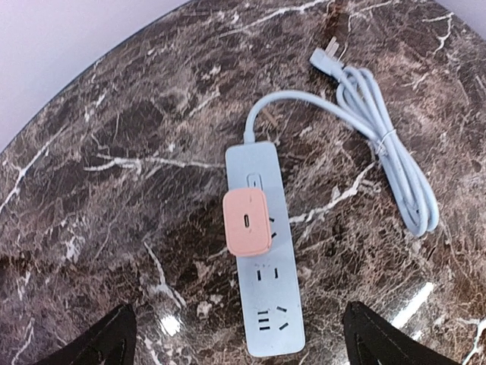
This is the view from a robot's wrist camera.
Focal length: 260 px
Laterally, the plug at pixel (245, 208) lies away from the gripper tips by 0.3 cm to the right.
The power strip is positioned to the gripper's right.
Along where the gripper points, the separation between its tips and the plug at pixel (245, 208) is 7.8 cm.
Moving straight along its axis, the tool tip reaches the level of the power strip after 7.9 cm.
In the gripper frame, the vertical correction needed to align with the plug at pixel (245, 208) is 0.7 cm up.
